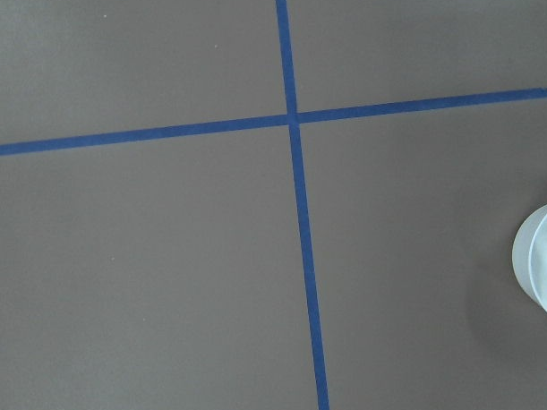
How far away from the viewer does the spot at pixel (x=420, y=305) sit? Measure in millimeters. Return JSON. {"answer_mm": 382}
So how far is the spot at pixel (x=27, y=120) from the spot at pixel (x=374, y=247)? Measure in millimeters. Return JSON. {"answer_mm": 337}
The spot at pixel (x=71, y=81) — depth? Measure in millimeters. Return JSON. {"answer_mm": 380}
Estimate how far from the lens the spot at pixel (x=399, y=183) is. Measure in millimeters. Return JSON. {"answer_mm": 382}
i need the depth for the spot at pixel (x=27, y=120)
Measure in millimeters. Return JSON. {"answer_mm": 378}
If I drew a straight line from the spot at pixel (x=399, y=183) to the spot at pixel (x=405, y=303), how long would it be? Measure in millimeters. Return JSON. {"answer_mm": 110}
